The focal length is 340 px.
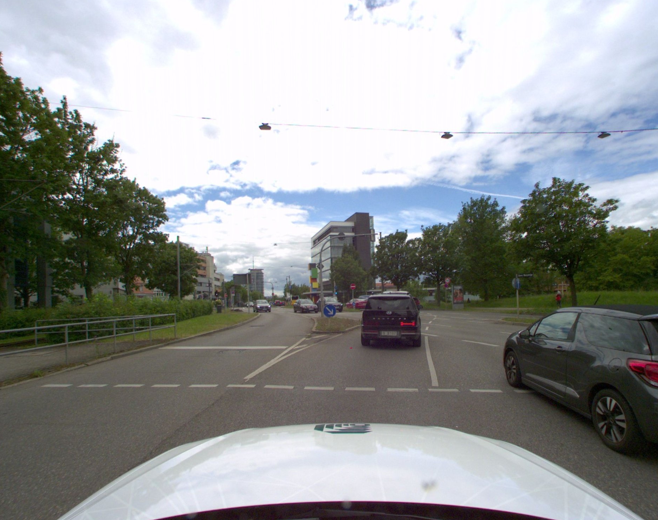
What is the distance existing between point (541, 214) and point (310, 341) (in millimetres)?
20471

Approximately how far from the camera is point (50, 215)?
1836 cm

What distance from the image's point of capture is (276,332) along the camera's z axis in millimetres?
16284

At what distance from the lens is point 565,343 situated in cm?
441

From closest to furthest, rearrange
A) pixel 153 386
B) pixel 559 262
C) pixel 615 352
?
pixel 615 352 → pixel 153 386 → pixel 559 262

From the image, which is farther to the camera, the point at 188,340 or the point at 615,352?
the point at 188,340

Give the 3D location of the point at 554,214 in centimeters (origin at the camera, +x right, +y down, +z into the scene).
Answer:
(1792, -349, 2718)

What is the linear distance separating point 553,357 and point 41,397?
8.01 metres

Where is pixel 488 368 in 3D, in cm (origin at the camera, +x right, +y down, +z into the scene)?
(361, 243, 743)

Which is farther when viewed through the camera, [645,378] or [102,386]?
[102,386]

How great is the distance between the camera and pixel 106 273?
27151mm

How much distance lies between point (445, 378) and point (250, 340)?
29.0 feet

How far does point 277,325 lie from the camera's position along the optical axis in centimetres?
1981

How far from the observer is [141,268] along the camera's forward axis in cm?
3443

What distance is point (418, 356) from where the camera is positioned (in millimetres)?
9077

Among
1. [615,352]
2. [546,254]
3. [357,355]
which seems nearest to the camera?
[615,352]

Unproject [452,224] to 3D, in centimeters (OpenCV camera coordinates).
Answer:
(1611, -449, 4488)

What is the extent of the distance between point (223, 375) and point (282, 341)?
584cm

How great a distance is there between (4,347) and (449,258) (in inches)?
1332

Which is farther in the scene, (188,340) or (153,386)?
(188,340)

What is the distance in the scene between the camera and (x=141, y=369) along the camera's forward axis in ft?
26.1

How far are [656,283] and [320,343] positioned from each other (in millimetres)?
65926

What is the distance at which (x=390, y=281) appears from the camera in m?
45.6
